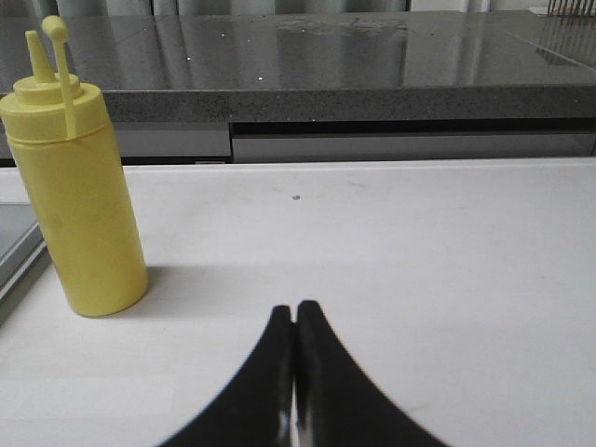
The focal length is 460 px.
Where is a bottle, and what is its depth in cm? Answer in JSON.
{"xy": [59, 128], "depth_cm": 27.7}
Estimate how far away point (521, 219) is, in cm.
46.0
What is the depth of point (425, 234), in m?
0.44
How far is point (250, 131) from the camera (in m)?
0.59
